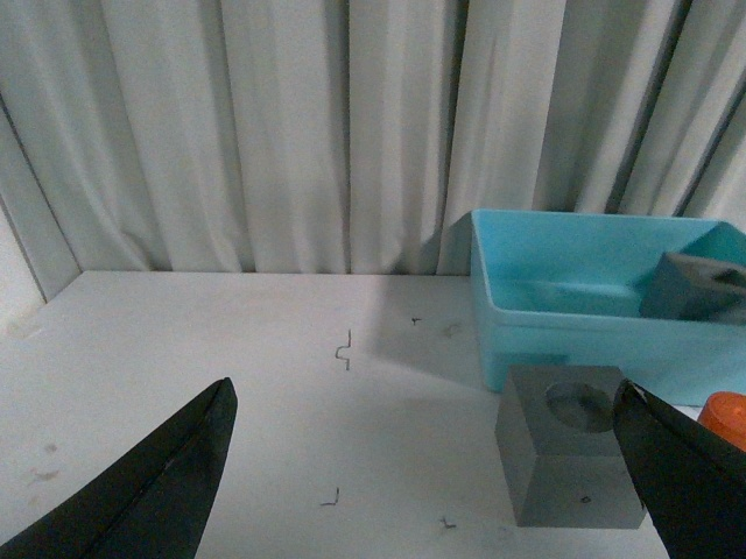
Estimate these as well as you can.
If the cube seen at 568,480 got shoved away from the orange cylinder seen at 724,412, would it move to the right from the camera's view? -> no
Suppose a straight sweep across the picture passes the orange cylinder seen at 724,412 and then the cube seen at 568,480. Does it end on the left or right side? -> left
